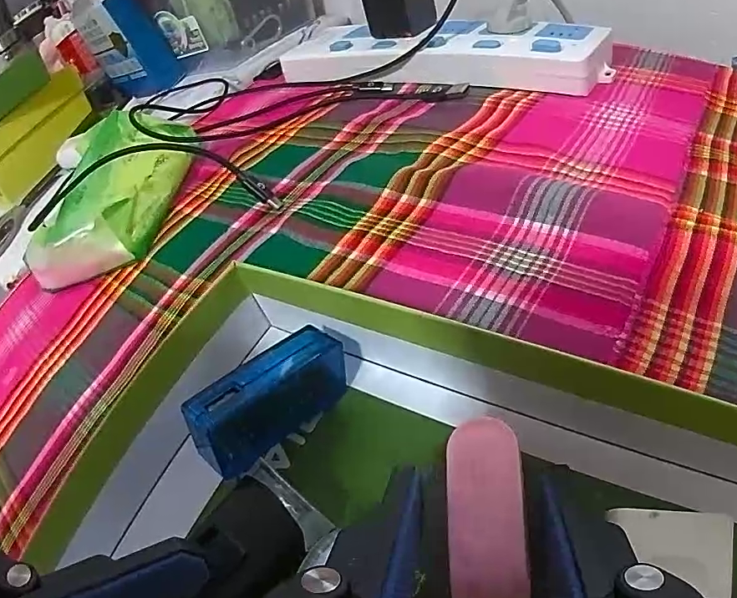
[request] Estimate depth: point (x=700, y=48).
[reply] 372 mm.
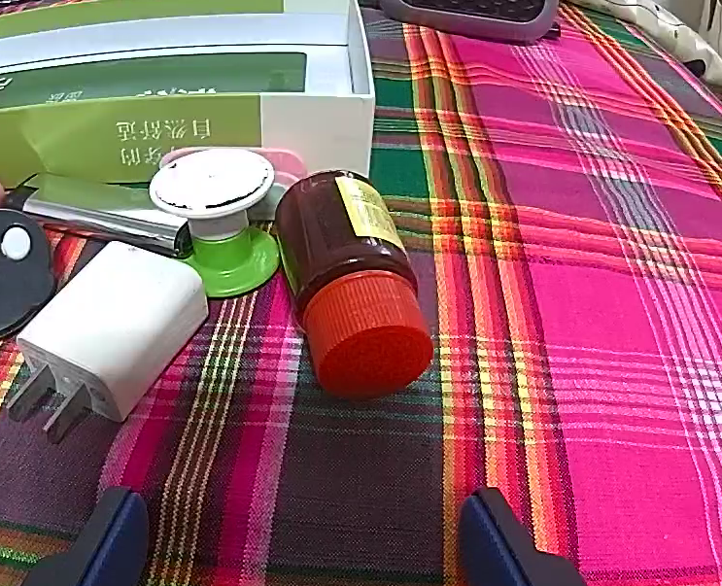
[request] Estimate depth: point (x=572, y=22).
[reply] 431 mm.
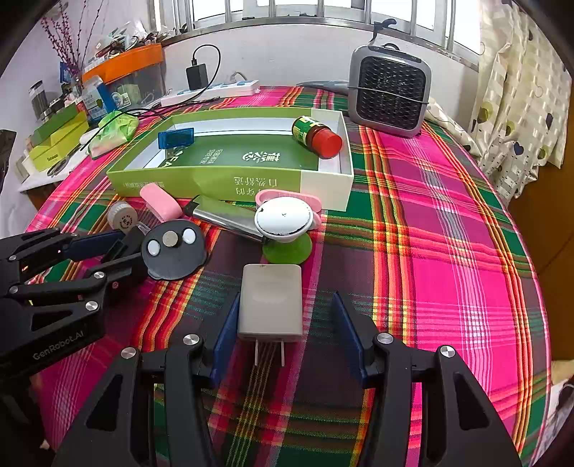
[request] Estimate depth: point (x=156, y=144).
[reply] 239 mm.
